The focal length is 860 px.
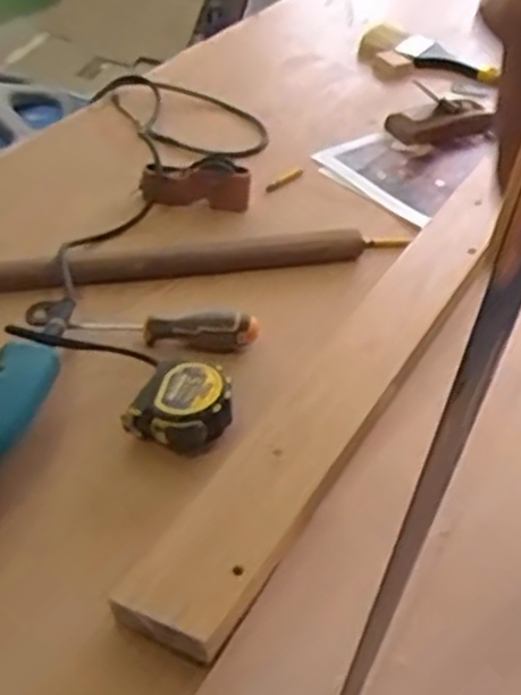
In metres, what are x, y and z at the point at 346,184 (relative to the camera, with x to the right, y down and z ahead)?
(0.102, -0.192, 1.006)

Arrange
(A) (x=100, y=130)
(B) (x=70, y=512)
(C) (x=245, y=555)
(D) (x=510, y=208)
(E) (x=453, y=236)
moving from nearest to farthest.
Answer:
(D) (x=510, y=208) < (C) (x=245, y=555) < (B) (x=70, y=512) < (E) (x=453, y=236) < (A) (x=100, y=130)

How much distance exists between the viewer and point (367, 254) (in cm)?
85.6

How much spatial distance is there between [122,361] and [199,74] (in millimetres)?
592

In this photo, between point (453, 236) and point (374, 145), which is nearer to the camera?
point (453, 236)

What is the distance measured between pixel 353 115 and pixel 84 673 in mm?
806

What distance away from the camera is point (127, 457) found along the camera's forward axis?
25.91 inches

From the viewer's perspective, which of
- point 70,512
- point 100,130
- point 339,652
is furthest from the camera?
point 100,130

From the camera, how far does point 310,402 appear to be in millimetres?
665

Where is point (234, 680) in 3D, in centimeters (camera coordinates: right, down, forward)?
(-1.4, 19.0, 49.9)

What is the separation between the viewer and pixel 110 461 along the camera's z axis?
0.654 meters

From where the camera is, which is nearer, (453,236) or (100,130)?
(453,236)

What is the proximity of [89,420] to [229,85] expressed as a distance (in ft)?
2.093

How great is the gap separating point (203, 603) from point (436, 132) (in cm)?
74.1

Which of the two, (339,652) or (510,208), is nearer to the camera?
(510,208)

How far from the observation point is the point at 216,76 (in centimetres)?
116.7

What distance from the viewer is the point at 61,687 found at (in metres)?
0.524

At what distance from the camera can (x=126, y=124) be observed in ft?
3.476

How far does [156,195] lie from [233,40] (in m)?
0.461

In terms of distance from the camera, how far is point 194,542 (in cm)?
56.9

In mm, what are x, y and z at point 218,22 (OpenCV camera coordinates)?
(-132, -1027, 2698)

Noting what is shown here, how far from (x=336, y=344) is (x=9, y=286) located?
294mm

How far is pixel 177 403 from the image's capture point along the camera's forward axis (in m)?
0.643
